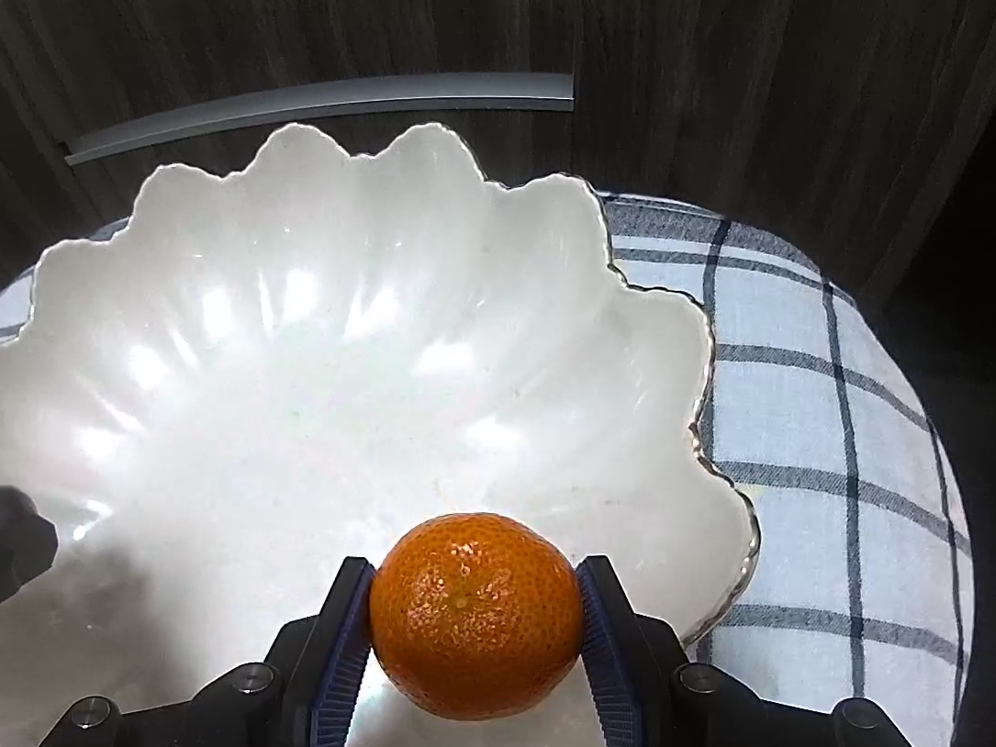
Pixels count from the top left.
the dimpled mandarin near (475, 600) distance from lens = 9.6 centimetres.
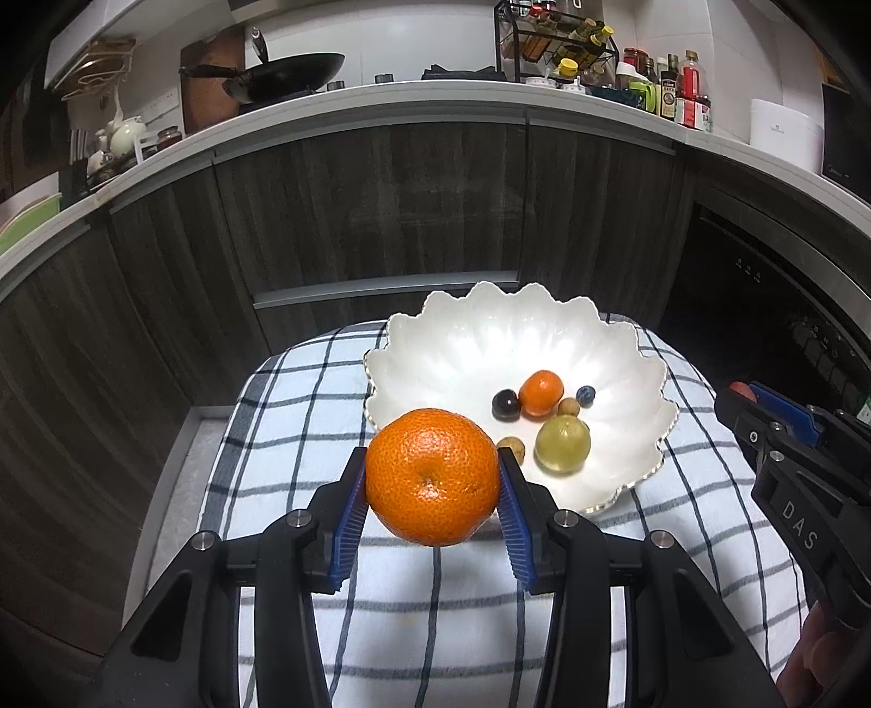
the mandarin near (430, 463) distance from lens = 9.4 centimetres.
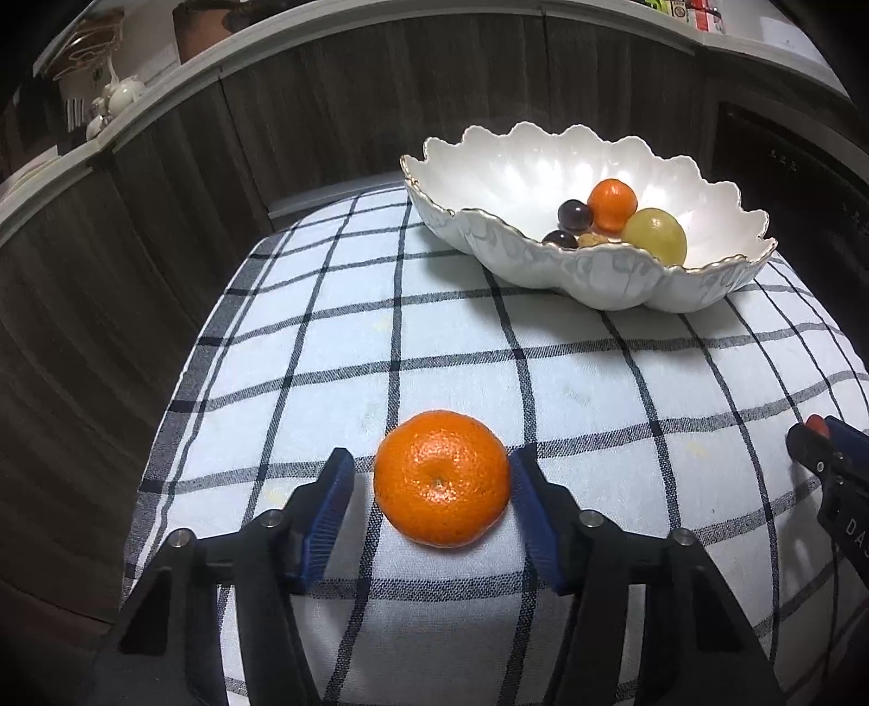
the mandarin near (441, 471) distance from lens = 9.6 centimetres.
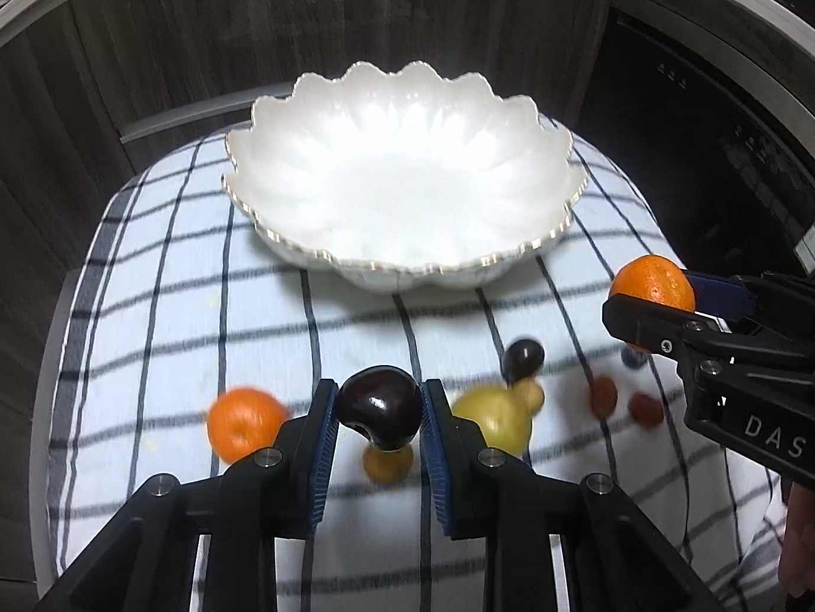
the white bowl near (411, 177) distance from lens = 31.2 centimetres.
